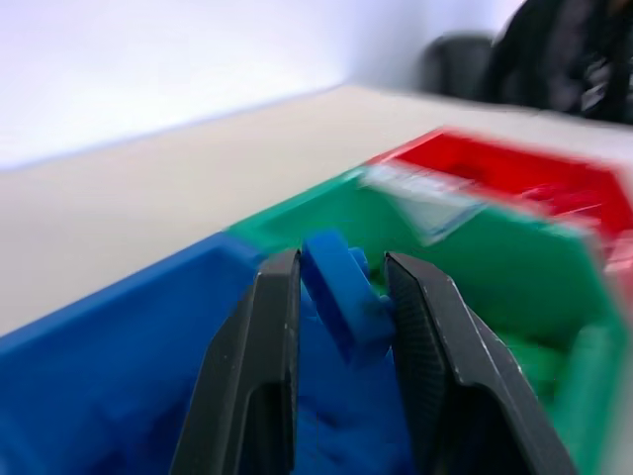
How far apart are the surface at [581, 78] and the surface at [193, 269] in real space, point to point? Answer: 106.7 cm.
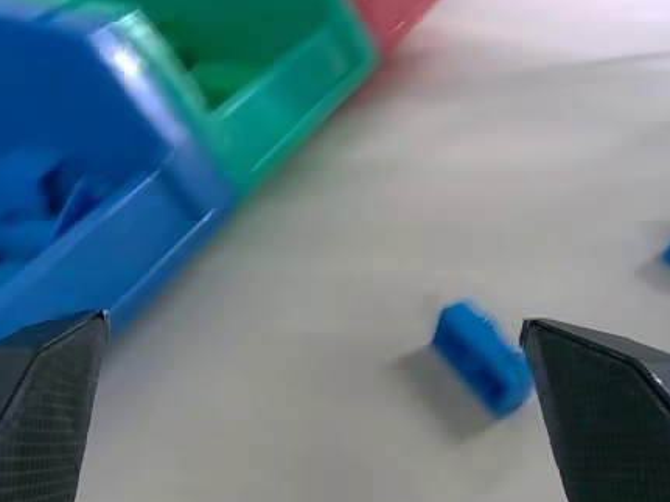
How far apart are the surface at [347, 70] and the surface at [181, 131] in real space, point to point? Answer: 9.7 cm.
